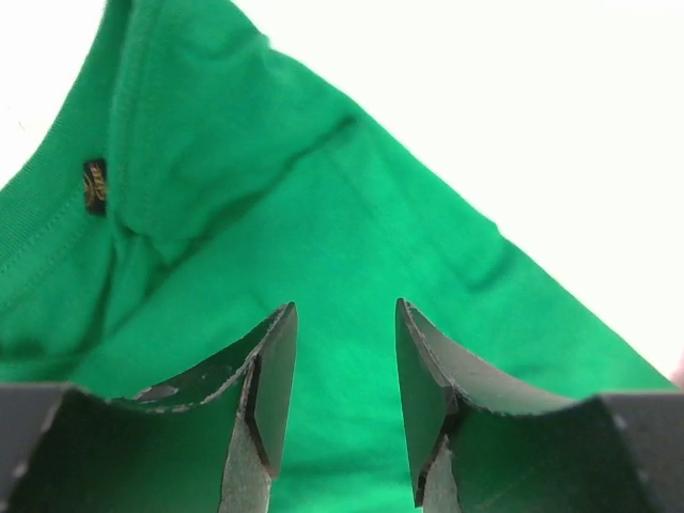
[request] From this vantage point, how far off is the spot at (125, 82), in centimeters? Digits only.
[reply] 13.6
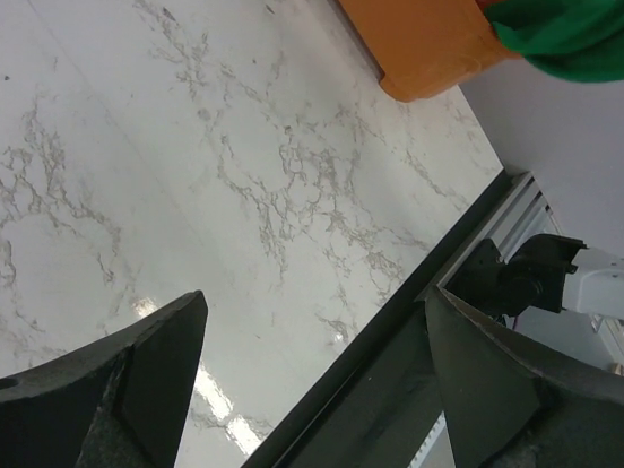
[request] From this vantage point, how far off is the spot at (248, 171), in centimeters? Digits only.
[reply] 45.3
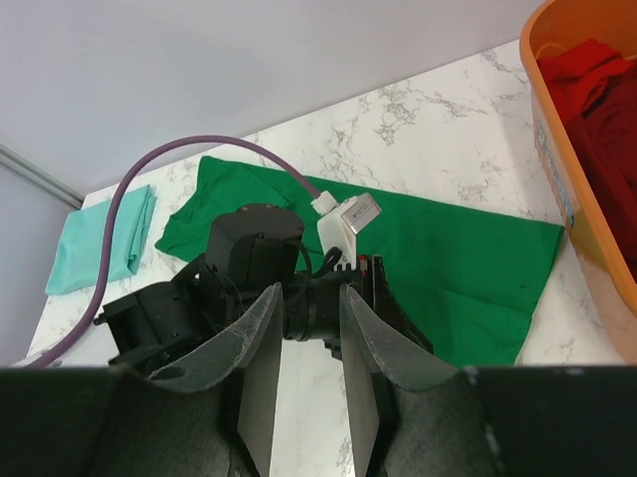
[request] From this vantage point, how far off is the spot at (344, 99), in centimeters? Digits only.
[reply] 71.5
